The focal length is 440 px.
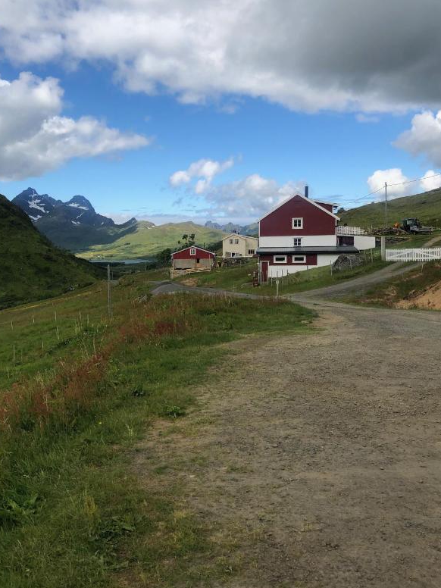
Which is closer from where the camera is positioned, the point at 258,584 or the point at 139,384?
the point at 258,584

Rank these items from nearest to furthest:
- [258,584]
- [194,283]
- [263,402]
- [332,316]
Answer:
1. [258,584]
2. [263,402]
3. [332,316]
4. [194,283]

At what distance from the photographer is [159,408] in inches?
347

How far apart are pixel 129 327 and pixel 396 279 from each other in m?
26.0

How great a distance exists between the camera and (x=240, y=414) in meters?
8.47

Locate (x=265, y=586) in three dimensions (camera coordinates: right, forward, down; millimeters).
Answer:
(401, 4018, 2617)

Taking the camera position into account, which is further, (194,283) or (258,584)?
(194,283)

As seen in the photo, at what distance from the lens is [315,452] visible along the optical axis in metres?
6.77

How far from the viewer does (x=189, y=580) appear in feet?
13.5

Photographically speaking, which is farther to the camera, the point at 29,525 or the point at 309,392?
the point at 309,392

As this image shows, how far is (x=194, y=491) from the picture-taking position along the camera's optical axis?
5658mm

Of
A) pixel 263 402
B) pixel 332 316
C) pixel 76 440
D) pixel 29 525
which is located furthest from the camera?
pixel 332 316

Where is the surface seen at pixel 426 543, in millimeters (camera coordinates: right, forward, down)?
(2066, 4538, 2508)

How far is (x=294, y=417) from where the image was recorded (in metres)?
8.29

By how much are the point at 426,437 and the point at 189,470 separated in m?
3.91

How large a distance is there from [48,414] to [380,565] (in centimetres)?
680

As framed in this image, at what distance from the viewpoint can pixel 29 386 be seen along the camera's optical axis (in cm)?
1212

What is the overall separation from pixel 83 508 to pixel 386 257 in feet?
158

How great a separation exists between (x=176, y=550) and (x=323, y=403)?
5207 mm

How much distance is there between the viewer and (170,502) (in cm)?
537

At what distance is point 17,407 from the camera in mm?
9586

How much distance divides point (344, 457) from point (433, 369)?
19.7ft

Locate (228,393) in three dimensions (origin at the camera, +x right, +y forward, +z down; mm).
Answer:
(173, 9819, 2211)
